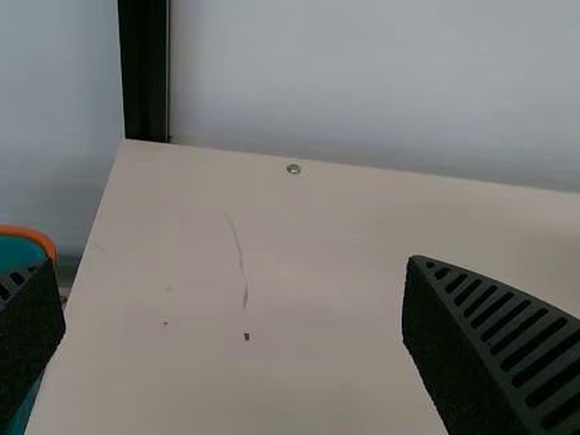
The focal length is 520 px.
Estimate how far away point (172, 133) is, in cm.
55.6
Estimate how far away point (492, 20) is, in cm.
47.8
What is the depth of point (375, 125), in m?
0.555
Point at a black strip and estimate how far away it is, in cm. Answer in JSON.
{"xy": [145, 14], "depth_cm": 43.1}
